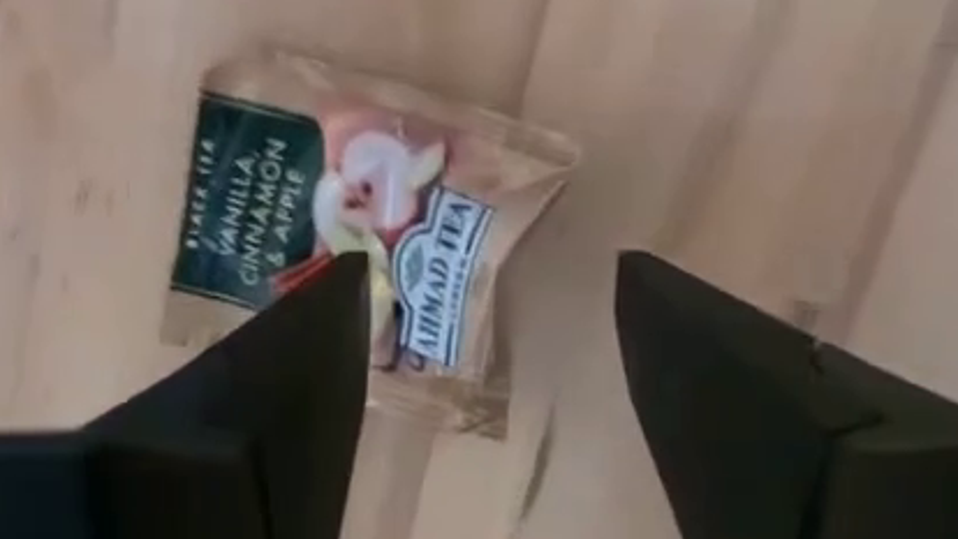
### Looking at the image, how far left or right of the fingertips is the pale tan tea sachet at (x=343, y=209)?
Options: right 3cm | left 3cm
left 3cm

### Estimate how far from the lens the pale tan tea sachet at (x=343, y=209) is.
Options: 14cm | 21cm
14cm

